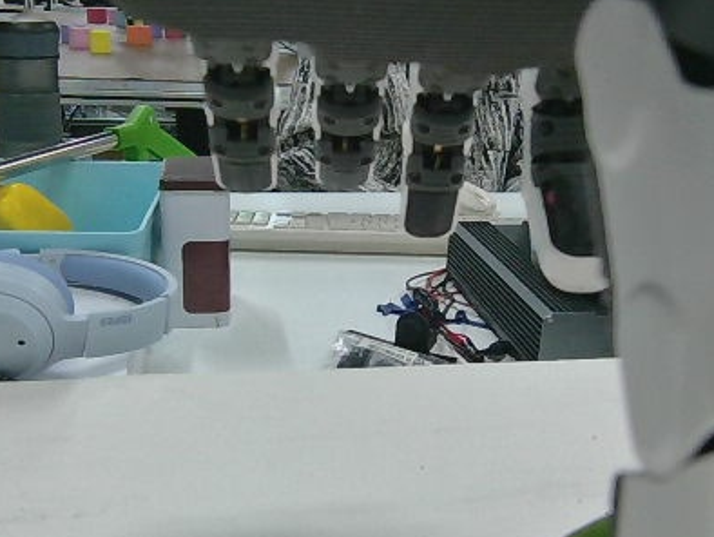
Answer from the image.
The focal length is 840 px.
how far pixel (x=468, y=378) from pixel (x=120, y=292)
(in inches) Leave out the unit. -> 10.9
How far from the camera would you say pixel (x=508, y=427) is, in inches? Leave out the unit. -> 17.1
Assess if pixel (x=549, y=412) is at a larger distance from the camera than pixel (x=120, y=292). -> Nope
the depth at pixel (x=468, y=378), in inches? Leave out the unit. -> 19.1
Could you estimate how far pixel (x=499, y=24) is from the camera, in inches? Leave out the unit. -> 3.8
I'm wondering how far pixel (x=357, y=363) is from pixel (x=223, y=407). (in inches) Leave out the unit. -> 7.8
Camera distance of pixel (x=223, y=407), in inches? Leave out the unit. -> 17.4
